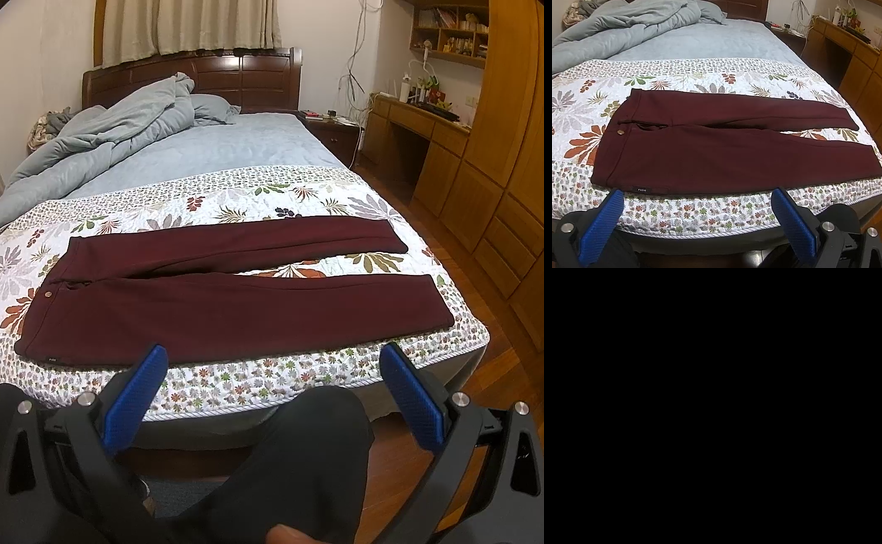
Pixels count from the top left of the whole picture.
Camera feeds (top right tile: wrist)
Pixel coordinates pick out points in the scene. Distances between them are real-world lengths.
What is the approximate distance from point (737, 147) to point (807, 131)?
0.870 ft

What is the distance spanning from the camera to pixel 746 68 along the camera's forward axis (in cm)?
83.5

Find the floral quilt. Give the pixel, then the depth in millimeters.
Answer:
(558, 112), 469 millimeters

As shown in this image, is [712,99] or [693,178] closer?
[693,178]

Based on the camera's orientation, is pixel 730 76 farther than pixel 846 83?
No

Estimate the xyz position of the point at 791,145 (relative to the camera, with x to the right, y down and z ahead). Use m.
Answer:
(0.211, 0.031, 0.490)

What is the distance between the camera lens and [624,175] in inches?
14.02

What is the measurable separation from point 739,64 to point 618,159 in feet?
2.345

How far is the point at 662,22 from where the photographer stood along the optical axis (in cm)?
110.4

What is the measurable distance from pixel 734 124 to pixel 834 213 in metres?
0.362

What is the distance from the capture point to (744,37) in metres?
1.247

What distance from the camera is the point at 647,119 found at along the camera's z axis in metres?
0.491

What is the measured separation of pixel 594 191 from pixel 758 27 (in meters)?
1.931

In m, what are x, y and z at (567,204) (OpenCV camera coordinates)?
(-0.337, 0.164, 0.294)

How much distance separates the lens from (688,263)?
63.0 centimetres

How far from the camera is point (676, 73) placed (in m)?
0.762

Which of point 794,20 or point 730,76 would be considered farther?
point 794,20

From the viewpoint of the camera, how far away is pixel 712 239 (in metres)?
0.349
